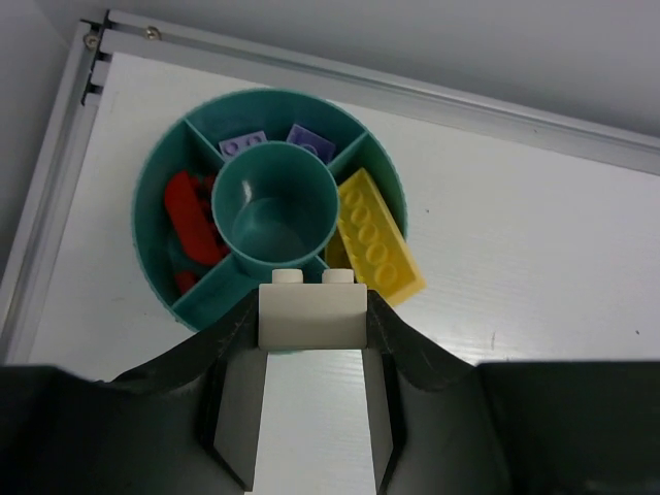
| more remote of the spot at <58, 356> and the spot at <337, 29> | The spot at <337, 29>. |
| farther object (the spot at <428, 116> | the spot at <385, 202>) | The spot at <428, 116>. |
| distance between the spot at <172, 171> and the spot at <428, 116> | 9 inches. |
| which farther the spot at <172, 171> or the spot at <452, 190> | The spot at <452, 190>. |
